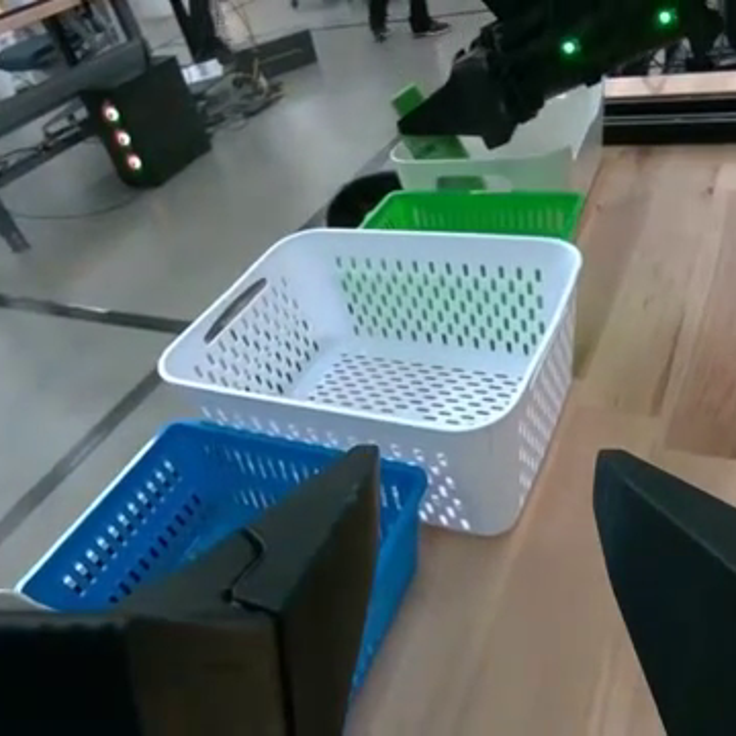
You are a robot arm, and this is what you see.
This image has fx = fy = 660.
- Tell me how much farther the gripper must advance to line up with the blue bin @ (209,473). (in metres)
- That'd be 0.220 m.
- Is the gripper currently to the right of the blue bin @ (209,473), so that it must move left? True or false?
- true
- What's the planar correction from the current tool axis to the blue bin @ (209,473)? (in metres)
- Move the gripper 0.132 m left and 0.117 m down.
